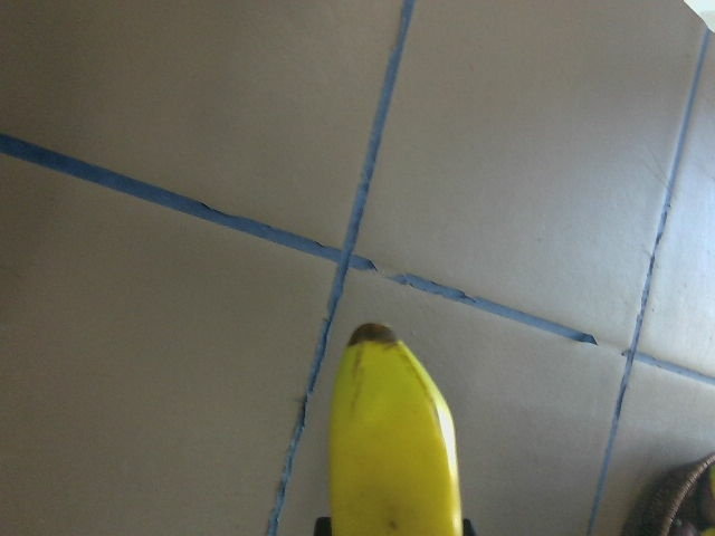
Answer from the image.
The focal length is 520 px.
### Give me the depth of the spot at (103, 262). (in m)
0.311

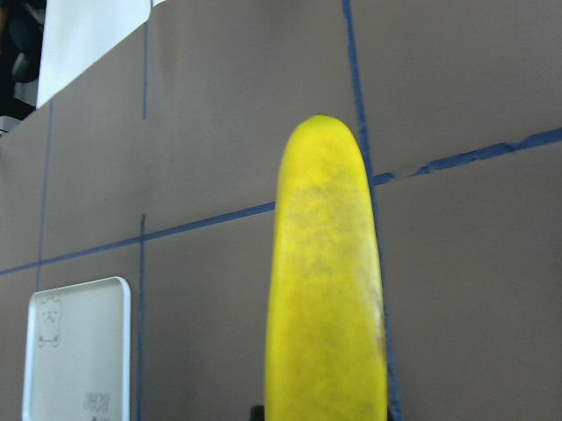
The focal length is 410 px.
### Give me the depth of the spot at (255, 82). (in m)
0.534

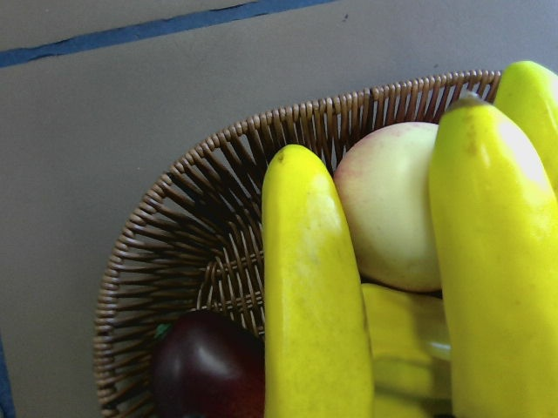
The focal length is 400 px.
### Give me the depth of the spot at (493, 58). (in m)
0.260

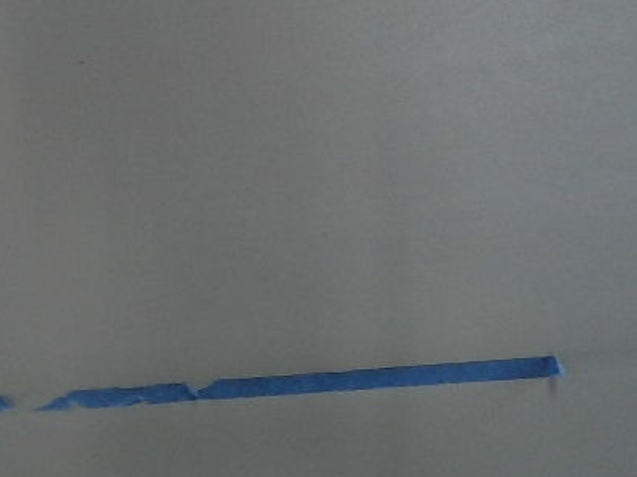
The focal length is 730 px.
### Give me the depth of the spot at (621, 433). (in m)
0.354

